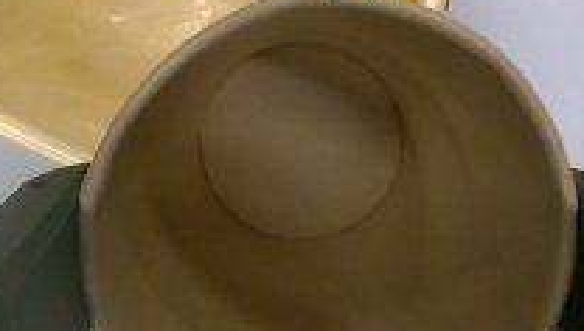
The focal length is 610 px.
What is the distance between the camera and the cup at [327, 290] in centimeters?
The cup at [327, 290] appears at a camera distance of 16.1 centimetres.

